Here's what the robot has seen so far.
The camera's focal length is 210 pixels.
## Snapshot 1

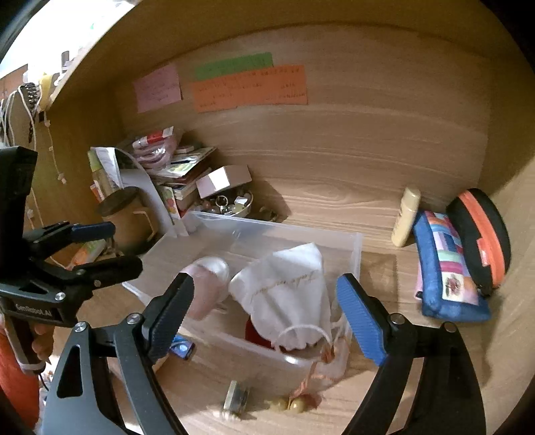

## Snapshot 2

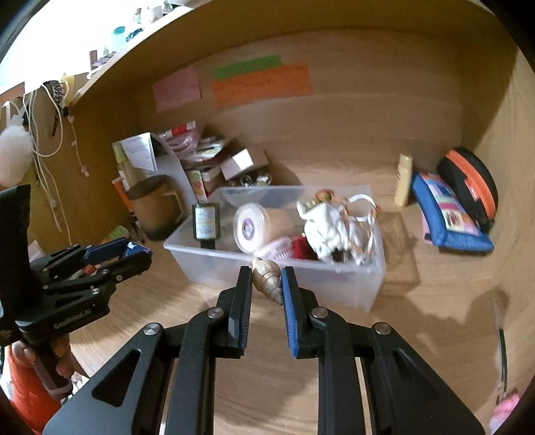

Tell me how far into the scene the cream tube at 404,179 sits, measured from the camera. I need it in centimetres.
Around 31 cm
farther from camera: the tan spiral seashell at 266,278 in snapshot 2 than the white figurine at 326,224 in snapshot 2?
No
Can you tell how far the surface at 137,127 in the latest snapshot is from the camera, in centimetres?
Around 46 cm
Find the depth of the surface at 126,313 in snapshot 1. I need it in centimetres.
Around 25 cm
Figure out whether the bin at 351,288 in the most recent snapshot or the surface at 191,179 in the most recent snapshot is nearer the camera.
The bin at 351,288 in the most recent snapshot
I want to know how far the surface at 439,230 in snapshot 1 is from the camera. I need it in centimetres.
Around 22 cm
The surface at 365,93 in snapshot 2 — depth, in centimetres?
Around 29 cm
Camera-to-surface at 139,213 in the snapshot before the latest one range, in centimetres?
Around 31 cm
